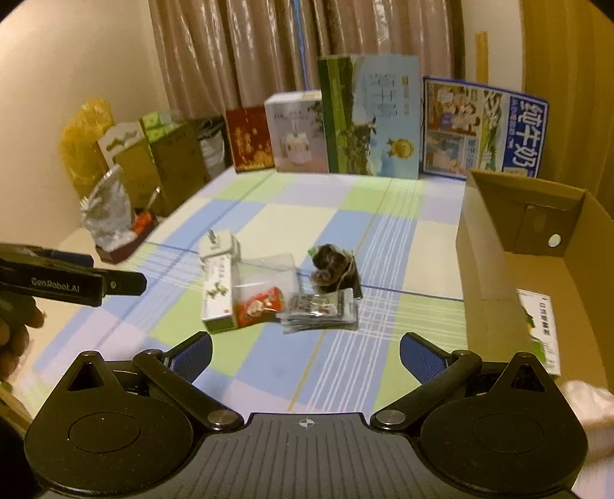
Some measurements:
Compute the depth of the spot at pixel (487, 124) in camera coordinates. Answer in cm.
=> Approximately 46.0 cm
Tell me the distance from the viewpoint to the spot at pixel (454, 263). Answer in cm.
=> Approximately 38.2 cm
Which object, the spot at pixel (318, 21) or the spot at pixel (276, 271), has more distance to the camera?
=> The spot at pixel (318, 21)
